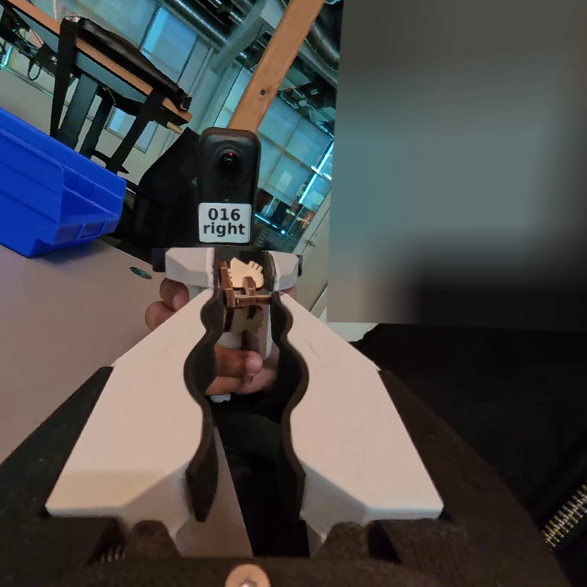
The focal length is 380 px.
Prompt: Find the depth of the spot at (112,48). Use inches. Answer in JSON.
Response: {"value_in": 53.4}

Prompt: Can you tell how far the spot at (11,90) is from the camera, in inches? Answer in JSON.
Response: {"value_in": 192.7}

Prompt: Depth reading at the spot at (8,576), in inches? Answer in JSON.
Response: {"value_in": 1.8}

